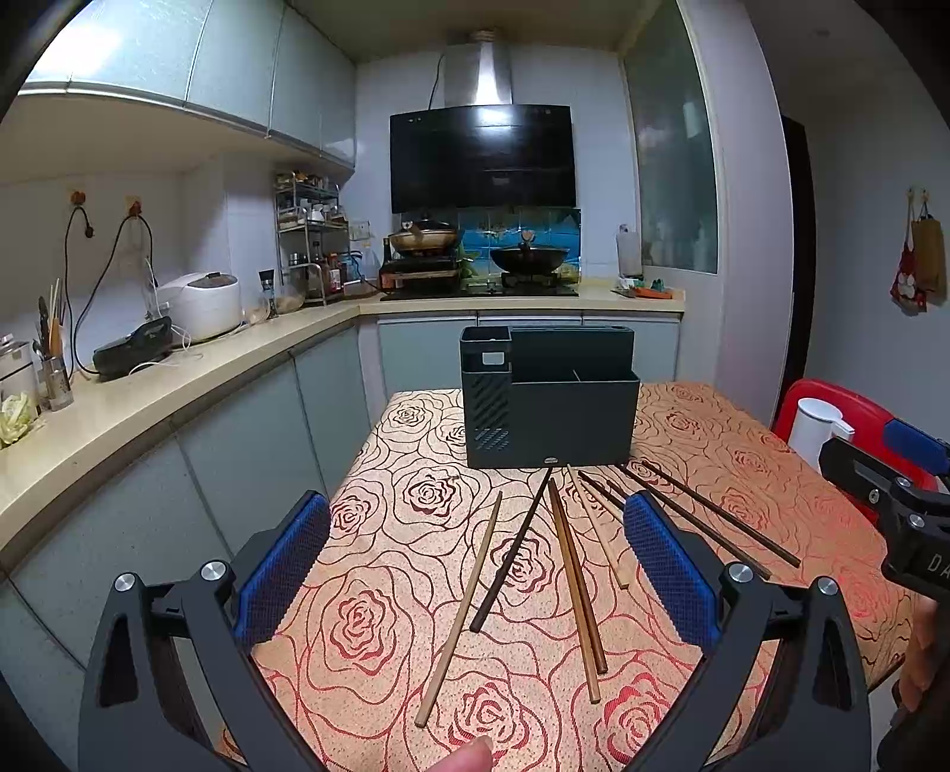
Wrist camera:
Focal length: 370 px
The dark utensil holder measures 206 mm across.
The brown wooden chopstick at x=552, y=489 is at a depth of 398 mm.
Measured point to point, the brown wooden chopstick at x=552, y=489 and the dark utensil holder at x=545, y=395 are 107 mm apart.
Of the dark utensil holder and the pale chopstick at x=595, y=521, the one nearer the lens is the pale chopstick.
